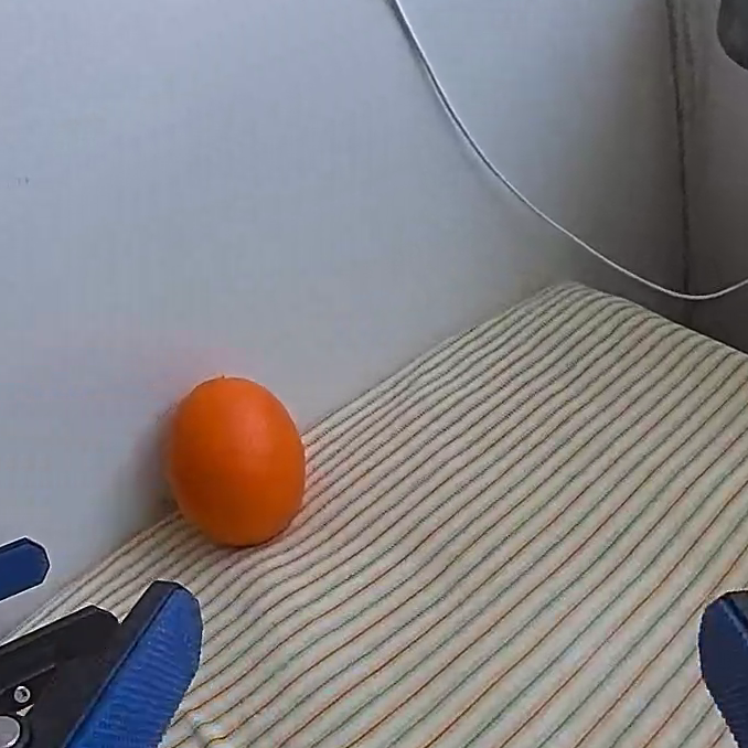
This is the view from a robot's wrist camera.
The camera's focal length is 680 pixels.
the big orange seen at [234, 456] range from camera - 27.9 cm.
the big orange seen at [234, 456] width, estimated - 6.4 cm.
